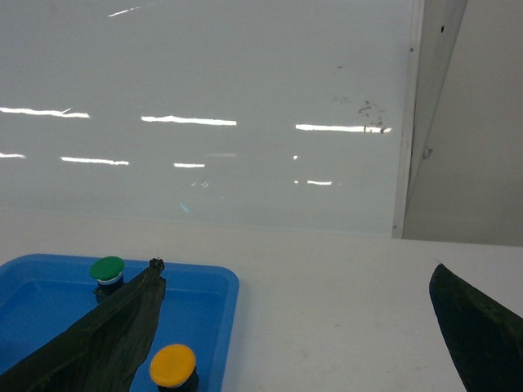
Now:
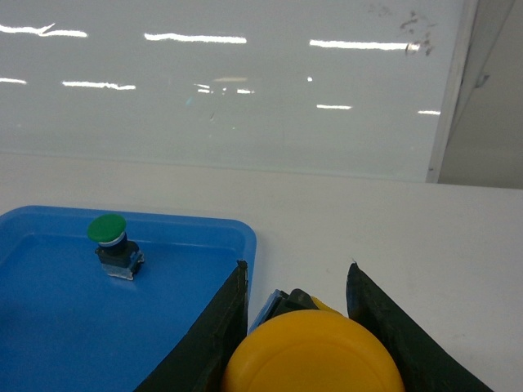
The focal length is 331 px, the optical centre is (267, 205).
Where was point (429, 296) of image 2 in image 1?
[395, 333]
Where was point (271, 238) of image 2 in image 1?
[253, 284]
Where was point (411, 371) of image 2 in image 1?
on the gripper
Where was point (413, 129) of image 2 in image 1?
[376, 192]
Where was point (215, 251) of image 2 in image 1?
[201, 295]
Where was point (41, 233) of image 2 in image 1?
[40, 281]
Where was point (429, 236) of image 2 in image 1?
[395, 283]
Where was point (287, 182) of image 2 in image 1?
[268, 238]
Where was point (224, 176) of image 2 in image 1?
[212, 233]
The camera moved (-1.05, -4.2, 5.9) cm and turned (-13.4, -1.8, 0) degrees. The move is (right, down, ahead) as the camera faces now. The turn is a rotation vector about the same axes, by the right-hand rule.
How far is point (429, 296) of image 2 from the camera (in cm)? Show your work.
Match in image 1: (395, 333)
Lens distortion: small
With the camera's turn undone = (395, 333) rotated by (13.4, 1.8, 0) degrees = (399, 251)
Parallax in y = 251 - 296 = -45 px
Pixels from centre = 251 - 205 = 46 px
Depth = (focal length × move down - pixels from centre × move ahead) / parallax = (331 × (-4.2) - 46 × 5.9) / (-45) = (-1390.2 - 271.4) / (-45) = -1661.6 / (-45) = 36.9 cm
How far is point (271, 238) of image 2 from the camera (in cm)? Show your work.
Match in image 1: (253, 284)
Lens distortion: small
With the camera's turn undone = (253, 284) rotated by (13.4, 1.8, 0) degrees = (264, 205)
Parallax in y = 205 - 238 = -33 px
Pixels from centre = 205 - 205 = 0 px
Depth = (focal length × move down - pixels from centre × move ahead) / parallax = (331 × (-4.2) - 0 × 5.9) / (-33) = (-1390.2 - 0) / (-33) = -1390.2 / (-33) = 42.1 cm
